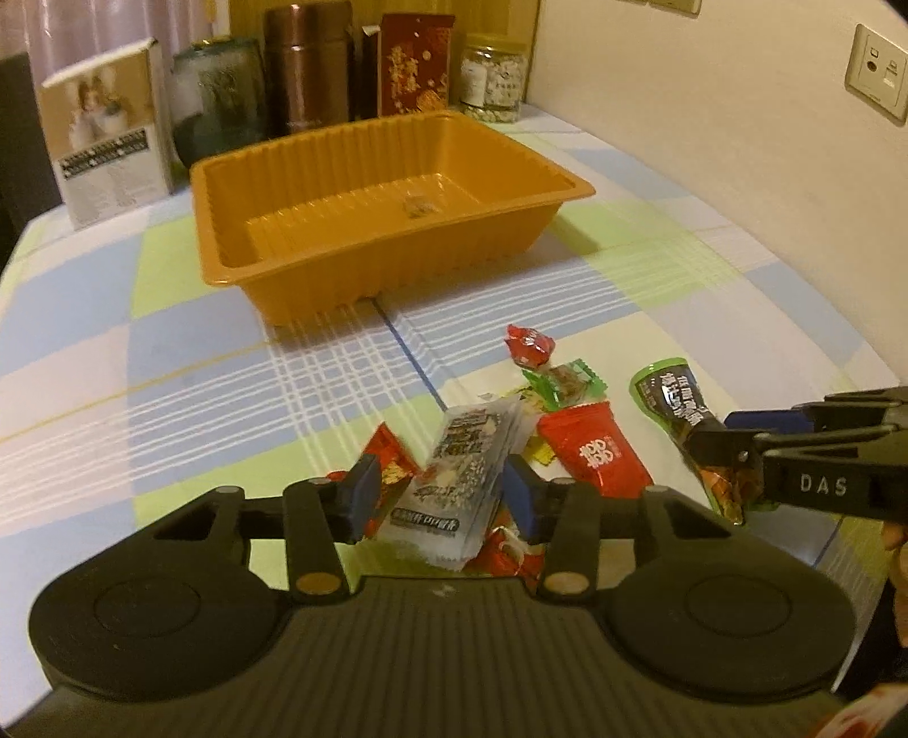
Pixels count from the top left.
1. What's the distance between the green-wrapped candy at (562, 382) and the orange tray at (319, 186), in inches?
11.4 in
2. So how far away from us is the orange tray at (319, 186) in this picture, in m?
0.364 m
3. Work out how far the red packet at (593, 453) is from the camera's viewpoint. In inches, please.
7.1 in
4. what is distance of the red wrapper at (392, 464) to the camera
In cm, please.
18.5 cm
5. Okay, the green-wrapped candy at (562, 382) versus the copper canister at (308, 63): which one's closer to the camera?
The green-wrapped candy
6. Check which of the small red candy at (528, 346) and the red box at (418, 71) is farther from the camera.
The red box
